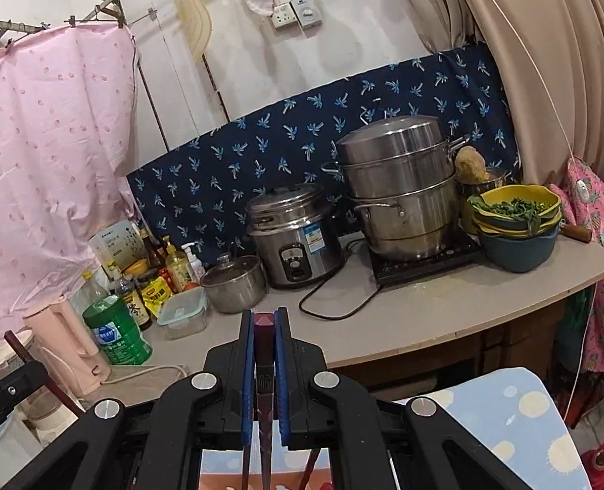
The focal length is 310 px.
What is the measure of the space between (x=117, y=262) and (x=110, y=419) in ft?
3.603

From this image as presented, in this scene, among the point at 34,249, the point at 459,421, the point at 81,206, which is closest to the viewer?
the point at 459,421

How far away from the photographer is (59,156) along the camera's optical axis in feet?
2.541

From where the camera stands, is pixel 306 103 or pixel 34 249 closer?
pixel 34 249

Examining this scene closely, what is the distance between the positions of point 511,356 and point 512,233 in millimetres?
350

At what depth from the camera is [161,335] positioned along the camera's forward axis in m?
0.845

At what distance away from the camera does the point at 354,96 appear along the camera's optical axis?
36.65 inches

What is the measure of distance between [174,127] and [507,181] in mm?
1210

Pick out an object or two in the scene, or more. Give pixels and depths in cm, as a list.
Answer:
- rice cooker (295, 234): 82.5 cm

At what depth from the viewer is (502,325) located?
0.653 metres

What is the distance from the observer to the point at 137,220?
46.53 inches

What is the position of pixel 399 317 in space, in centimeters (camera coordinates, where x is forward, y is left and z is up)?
(62.9, -20.8, -15.1)

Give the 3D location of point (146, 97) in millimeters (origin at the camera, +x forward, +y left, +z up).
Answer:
(1086, 631, 622)

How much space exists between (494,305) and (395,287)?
25.7 centimetres

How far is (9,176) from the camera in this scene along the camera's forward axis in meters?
0.573

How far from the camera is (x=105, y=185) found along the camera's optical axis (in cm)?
96.5

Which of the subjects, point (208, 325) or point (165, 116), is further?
point (165, 116)

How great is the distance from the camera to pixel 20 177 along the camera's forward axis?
61.4 centimetres
